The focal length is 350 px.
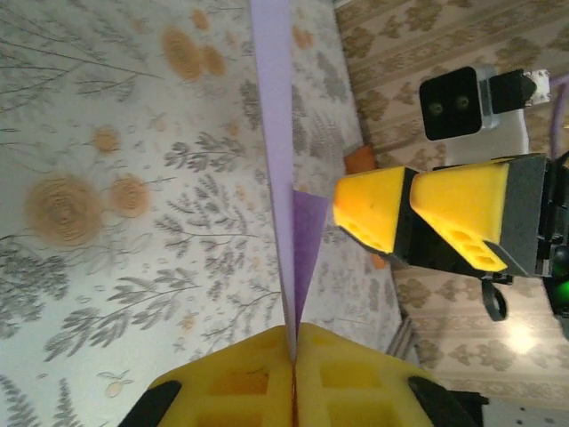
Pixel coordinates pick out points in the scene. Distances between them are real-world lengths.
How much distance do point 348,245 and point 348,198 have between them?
355 mm

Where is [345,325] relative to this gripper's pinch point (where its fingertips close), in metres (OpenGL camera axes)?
(0.078, -0.120, -0.386)

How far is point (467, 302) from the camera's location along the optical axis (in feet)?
2.325

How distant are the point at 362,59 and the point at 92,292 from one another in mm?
727

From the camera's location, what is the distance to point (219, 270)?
11.34 inches

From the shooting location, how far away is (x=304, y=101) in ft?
1.637

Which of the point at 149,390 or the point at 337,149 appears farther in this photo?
the point at 337,149

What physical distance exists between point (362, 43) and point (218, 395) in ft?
2.666

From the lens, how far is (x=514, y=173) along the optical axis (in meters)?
0.142

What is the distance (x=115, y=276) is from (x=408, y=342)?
26.91 inches

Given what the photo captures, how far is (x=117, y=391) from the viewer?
198mm

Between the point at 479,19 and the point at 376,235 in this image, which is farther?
the point at 479,19

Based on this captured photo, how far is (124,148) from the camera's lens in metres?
0.231

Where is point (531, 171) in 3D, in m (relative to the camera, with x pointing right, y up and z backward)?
(0.105, 0.019, -0.148)

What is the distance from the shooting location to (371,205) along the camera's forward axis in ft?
0.686

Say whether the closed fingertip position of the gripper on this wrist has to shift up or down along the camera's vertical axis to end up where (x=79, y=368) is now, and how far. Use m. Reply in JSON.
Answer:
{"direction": "down", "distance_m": 0.048}

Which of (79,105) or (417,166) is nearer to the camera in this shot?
(79,105)

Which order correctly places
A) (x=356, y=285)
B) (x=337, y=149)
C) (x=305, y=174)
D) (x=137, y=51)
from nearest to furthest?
(x=137, y=51)
(x=305, y=174)
(x=356, y=285)
(x=337, y=149)

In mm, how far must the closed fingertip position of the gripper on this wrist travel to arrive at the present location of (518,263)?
113

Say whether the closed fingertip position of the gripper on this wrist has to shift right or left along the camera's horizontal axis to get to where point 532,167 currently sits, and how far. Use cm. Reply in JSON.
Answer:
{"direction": "right", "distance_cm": 10.4}

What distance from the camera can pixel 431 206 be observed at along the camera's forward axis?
148 millimetres

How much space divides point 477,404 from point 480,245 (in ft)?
1.258

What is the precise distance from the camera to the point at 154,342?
22.4 cm

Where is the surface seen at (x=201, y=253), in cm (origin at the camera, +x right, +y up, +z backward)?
(-6.8, -3.1, -27.4)

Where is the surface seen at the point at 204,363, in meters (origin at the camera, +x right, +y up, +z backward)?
(-0.017, -0.031, -0.071)

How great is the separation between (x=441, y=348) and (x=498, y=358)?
10.8 cm

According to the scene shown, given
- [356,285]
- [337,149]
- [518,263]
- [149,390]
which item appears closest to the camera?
[149,390]
